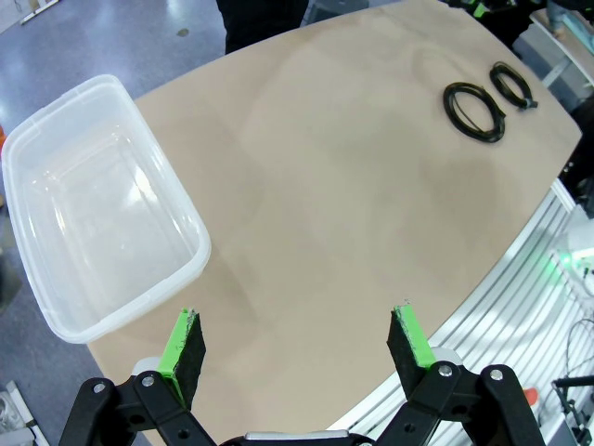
I wonder if point [400, 290] is further away from the camera than point [526, 196]. Return a boolean.
false
How far away from the viewer does point [351, 251] sit? Tell me briefly.
Close to 47.5 centimeters.
closer one? point [161, 142] / point [525, 50]
Tell me briefly.
Closer: point [161, 142]
distance from point [526, 196] to point [94, 364]? Tell me briefly.
About 147.1 centimeters, straight-line.
Say the depth of point [334, 379]. Tell me briefly.
Its depth is about 41.2 centimeters.
How far away does point [94, 364] sit from the point where this was shot? Tell me briefly.
Approximately 106.9 centimeters.
Now find how far point [400, 290] is from point [334, 379]. Tell me briefly.
Just about 15.7 centimeters.
How distant is point [351, 251] from point [525, 50]? Tell me briefly.
Somewhere around 287.8 centimeters.
